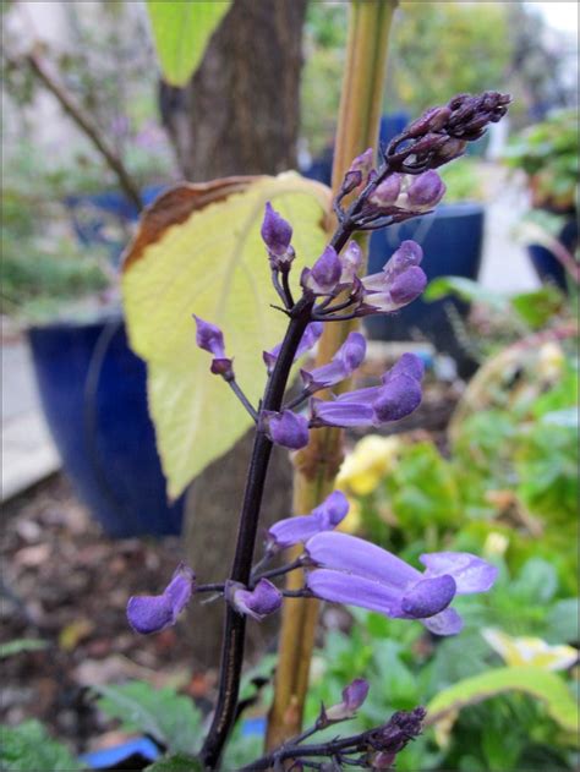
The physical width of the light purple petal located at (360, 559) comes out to 6mm.
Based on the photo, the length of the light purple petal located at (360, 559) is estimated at 20mm.
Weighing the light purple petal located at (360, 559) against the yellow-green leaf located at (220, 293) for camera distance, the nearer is the light purple petal.
